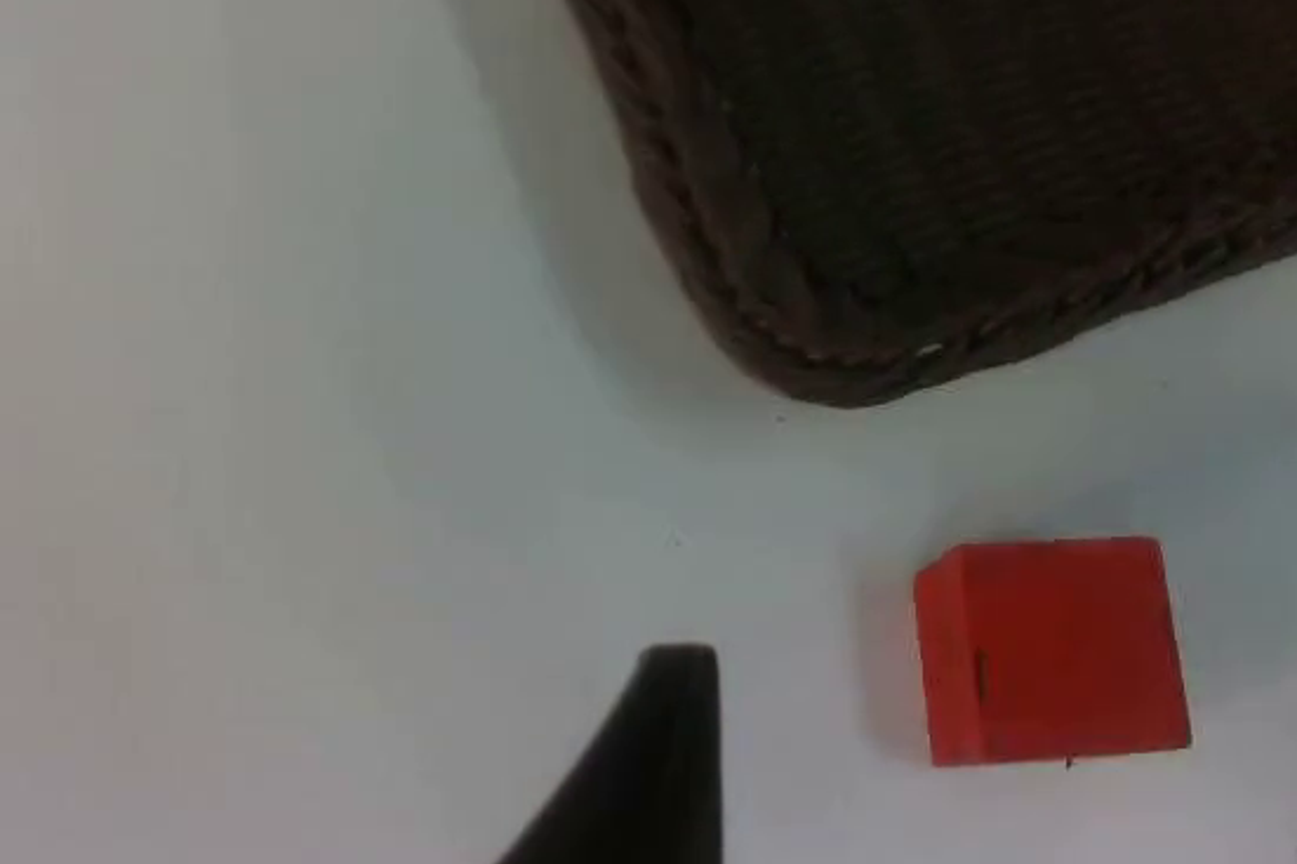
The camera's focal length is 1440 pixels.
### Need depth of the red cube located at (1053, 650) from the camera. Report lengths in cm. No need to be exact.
33 cm

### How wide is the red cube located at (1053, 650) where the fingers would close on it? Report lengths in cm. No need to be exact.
6 cm

